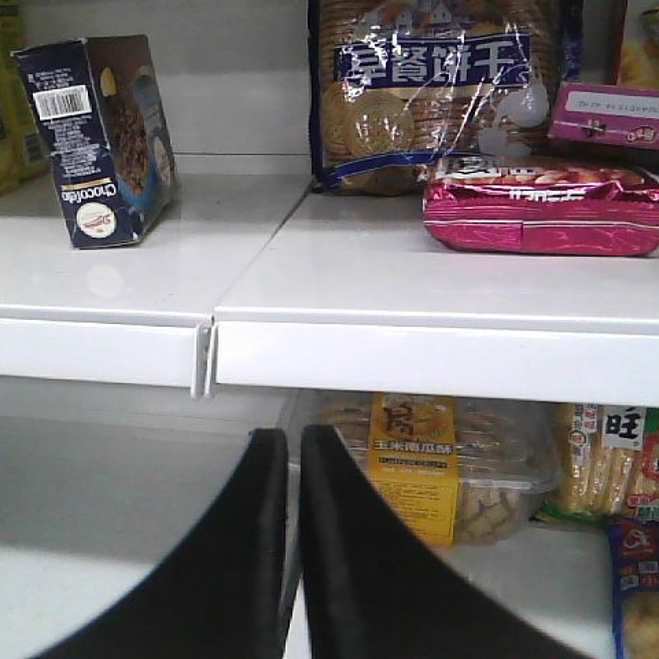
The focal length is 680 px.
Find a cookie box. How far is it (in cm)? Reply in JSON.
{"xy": [92, 88], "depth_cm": 38.9}
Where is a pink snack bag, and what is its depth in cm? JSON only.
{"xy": [534, 205], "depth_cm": 34.7}
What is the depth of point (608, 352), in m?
0.27
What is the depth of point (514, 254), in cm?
36.7
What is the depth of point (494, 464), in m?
0.56
